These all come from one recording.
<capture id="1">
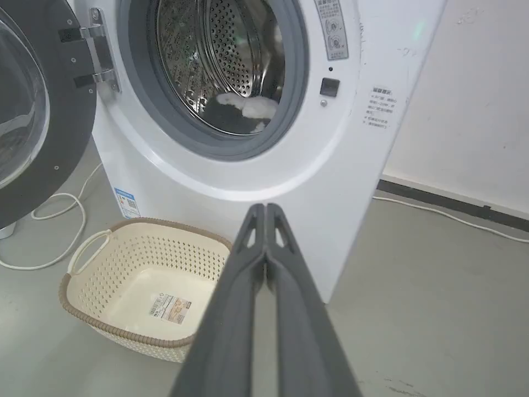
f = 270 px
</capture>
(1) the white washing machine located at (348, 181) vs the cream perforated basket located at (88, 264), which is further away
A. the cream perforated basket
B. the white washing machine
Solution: A.
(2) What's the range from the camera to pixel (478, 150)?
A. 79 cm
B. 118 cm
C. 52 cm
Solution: A.
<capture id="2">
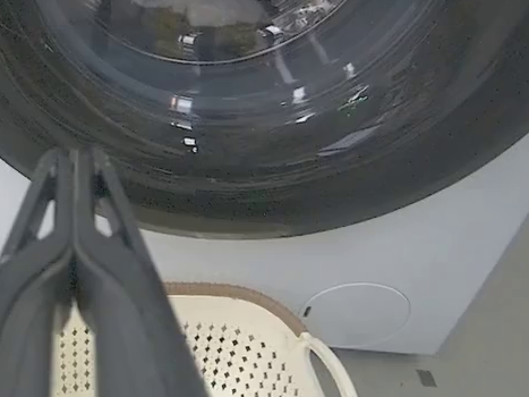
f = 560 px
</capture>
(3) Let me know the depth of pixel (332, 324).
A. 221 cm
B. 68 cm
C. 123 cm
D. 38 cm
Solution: B.
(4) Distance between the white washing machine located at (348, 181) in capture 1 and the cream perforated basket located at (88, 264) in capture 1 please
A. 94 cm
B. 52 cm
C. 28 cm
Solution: B.
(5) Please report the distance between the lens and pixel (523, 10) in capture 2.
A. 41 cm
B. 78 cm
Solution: A.
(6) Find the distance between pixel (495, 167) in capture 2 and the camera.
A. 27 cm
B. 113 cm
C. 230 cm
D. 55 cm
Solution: D.
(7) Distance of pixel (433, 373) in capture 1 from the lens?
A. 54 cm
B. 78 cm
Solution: A.
